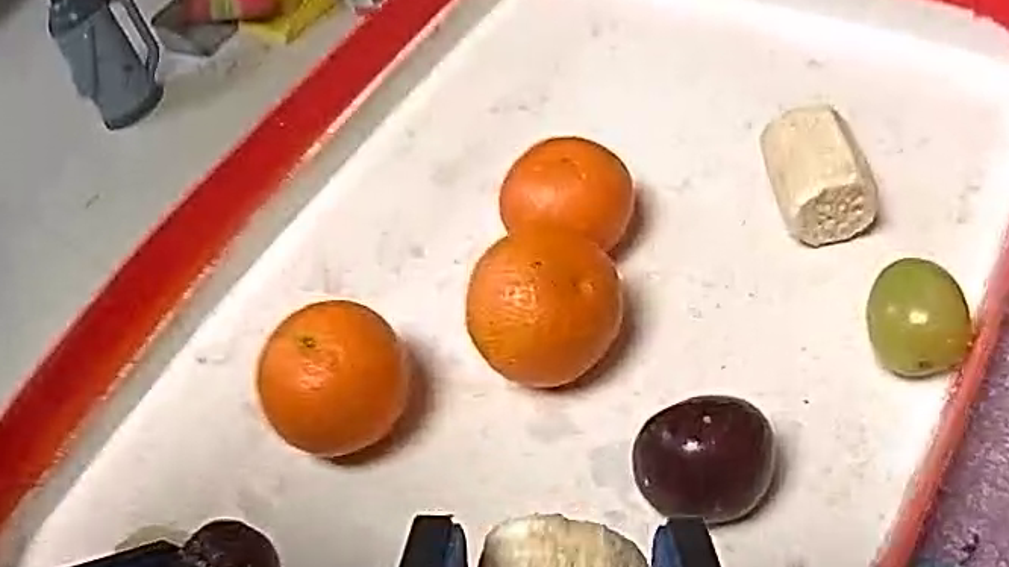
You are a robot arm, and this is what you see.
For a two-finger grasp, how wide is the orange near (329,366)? 36 mm
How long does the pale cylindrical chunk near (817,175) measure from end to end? 35 mm
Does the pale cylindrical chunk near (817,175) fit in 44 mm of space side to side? yes
